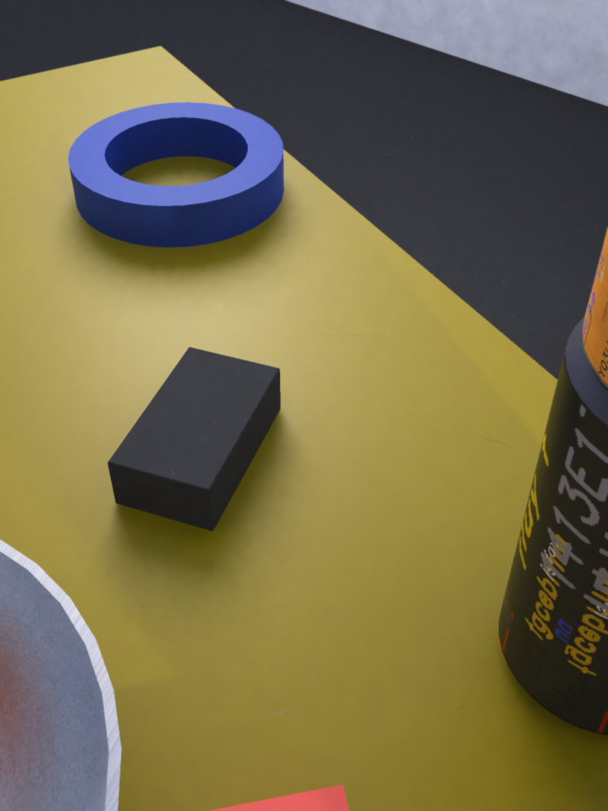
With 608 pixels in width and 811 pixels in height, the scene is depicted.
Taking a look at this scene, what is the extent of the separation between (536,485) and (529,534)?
1.7cm

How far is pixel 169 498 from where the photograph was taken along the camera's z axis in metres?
0.34

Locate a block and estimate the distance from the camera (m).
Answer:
(196, 438), 0.345 m

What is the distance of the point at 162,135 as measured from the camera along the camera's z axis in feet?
1.76

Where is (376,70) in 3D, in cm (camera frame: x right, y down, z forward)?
(20.7, -95.9, 269.7)

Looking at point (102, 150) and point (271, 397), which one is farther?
point (102, 150)

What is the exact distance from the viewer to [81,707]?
0.25m

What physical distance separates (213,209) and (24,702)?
0.887 ft

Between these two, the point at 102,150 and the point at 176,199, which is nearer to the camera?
the point at 176,199

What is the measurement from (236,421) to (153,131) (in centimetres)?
24.9

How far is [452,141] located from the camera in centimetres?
238.3

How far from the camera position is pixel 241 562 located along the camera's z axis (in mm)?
332

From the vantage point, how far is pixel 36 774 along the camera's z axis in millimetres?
259

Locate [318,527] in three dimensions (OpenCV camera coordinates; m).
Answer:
(0.005, 0.045, 0.343)

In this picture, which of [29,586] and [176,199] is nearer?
[29,586]

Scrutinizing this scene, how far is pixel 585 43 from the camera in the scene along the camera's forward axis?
2.48 m

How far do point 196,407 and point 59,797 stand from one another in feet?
0.49

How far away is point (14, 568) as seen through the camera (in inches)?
10.79
